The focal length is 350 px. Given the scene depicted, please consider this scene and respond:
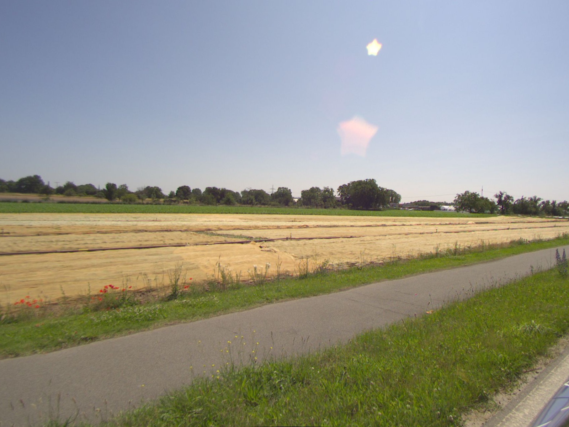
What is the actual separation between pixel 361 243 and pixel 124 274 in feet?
43.9

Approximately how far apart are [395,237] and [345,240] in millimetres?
5514

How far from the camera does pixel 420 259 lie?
13.1m

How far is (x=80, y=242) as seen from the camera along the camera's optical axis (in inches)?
693

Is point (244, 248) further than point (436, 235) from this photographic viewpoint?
No

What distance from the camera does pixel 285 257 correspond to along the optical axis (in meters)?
13.9

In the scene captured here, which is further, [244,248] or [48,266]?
[244,248]

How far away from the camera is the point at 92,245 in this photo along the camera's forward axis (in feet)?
53.2

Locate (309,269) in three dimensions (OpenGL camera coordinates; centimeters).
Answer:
(85, -180, -1186)

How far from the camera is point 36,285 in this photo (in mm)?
8989

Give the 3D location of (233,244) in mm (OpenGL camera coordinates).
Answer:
(-2502, -1483, -17427)

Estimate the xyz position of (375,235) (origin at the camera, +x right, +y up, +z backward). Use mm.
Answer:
(6730, -1570, -25928)

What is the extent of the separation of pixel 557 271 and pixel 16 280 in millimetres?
13775

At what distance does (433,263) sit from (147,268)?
949 cm

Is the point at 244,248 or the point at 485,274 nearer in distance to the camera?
the point at 485,274

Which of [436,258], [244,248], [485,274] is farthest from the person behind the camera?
[244,248]

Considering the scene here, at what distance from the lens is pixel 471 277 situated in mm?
9984

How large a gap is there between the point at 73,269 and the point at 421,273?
10680mm

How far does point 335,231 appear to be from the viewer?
2875 centimetres

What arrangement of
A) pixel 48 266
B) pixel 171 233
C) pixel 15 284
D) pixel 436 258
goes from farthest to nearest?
pixel 171 233 → pixel 436 258 → pixel 48 266 → pixel 15 284

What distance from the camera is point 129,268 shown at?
36.2 feet

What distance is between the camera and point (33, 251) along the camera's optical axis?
46.0ft

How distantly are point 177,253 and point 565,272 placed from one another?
13303 mm
